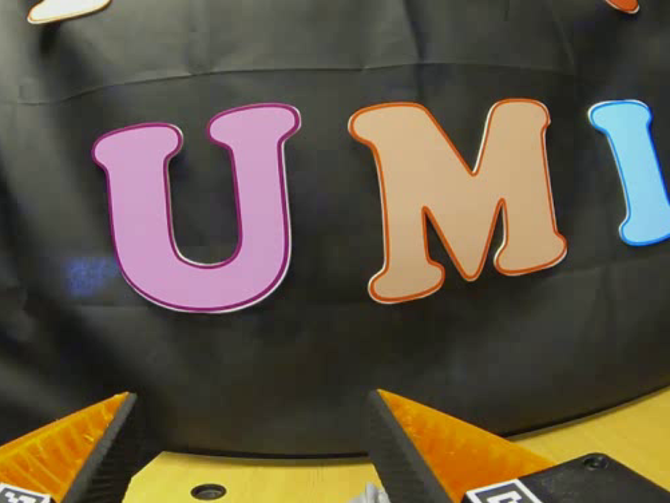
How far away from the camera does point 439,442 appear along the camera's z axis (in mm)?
115

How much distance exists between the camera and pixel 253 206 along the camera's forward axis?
581 mm

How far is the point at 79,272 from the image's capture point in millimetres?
559

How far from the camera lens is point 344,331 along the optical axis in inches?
23.91

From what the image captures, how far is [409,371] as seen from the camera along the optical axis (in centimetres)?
62.6

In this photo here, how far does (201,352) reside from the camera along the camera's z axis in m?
0.587

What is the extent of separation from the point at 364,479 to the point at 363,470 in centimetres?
2.8

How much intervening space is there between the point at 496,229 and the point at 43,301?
710 millimetres

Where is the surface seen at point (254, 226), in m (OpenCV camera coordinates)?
(-0.110, -0.038, 0.582)

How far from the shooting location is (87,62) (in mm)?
570

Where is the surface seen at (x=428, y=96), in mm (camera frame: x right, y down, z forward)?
(155, -266, 620)

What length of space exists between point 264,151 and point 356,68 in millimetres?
214

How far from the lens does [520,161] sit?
2.045 feet

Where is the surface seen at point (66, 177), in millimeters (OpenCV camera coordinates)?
(-413, -125, 557)

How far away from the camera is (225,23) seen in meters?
0.600

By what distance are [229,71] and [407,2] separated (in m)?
0.352

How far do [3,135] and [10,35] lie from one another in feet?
0.859

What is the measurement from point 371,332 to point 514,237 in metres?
0.268
